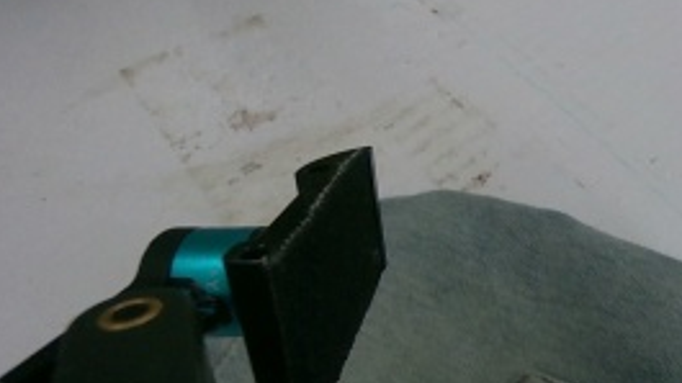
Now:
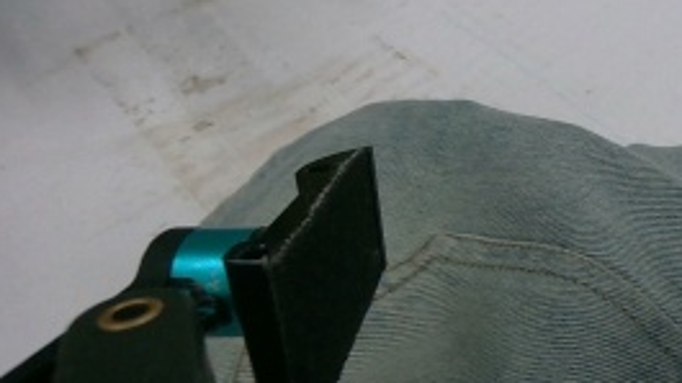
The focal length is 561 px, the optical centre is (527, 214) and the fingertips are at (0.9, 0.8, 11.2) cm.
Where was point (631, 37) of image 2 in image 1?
out of view
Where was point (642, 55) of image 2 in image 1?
out of view
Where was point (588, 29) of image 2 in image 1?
[652, 87]
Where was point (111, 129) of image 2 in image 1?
[156, 165]
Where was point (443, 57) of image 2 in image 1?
[503, 109]
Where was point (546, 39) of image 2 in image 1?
[610, 96]
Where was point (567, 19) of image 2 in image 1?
[631, 74]
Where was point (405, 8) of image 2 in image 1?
[463, 49]
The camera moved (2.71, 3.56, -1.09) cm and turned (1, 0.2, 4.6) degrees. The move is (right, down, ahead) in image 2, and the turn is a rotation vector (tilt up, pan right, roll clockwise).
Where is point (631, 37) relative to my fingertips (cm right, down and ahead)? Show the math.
Match in image 1: out of view, so can't triangulate
Depth ~ 30.5 cm
Right of the camera = (x - centre x) * depth / focal length = (631 - 527) * 30.5 / 561 = 5.7 cm
Down from the camera = (y - centre y) * depth / focal length = (37 - 214) * 30.5 / 561 = -9.6 cm
From the fingertips = (right, down, depth) - fingertips = (5.7, -9.6, 30.5) - (0.9, 0.8, 11.2) = (4.8, -10.4, 19.3) cm
Would closing now pinch that exact spot? no
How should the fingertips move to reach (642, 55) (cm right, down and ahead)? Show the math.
Match in image 1: out of view, so can't triangulate
Depth ~ 29.7 cm
Right of the camera = (x - centre x) * depth / focal length = (642 - 527) * 29.7 / 561 = 6.1 cm
Down from the camera = (y - centre y) * depth / focal length = (55 - 214) * 29.7 / 561 = -8.4 cm
From the fingertips = (right, down, depth) - fingertips = (6.1, -8.4, 29.7) - (0.9, 0.8, 11.2) = (5.2, -9.2, 18.5) cm
Would closing now pinch that exact spot? no
